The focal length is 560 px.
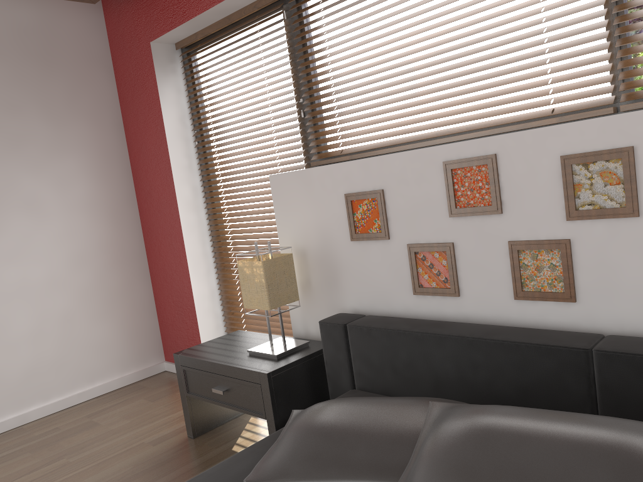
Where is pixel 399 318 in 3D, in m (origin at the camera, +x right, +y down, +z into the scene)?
(0.30, 0.30, 2.15)

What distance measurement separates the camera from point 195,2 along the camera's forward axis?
2959 mm

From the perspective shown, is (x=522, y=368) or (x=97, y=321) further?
(x=97, y=321)

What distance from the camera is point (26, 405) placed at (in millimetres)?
3239

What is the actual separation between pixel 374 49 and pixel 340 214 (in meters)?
0.74

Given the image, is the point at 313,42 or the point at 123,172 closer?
the point at 313,42

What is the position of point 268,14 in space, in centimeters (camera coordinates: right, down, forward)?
(-28, -119, 291)

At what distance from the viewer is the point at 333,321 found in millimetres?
2259

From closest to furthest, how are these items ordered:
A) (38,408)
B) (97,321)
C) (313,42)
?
(313,42) → (38,408) → (97,321)

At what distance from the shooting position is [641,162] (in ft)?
5.09

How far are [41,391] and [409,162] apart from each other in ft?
8.57

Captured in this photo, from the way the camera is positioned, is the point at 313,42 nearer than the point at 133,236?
Yes

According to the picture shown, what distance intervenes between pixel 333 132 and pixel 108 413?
205 centimetres

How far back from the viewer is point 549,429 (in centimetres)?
119

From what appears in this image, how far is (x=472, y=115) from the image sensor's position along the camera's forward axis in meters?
2.19

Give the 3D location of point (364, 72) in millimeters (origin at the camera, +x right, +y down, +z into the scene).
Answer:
(199, -778, 2570)

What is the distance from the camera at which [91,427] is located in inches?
119

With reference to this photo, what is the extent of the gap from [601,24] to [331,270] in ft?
4.49

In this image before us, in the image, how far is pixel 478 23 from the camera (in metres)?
2.16

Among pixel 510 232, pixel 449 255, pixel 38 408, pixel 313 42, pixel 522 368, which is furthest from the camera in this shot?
pixel 38 408

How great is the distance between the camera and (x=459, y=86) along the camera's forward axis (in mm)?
2178

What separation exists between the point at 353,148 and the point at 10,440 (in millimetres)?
2400

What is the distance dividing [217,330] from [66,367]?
931mm
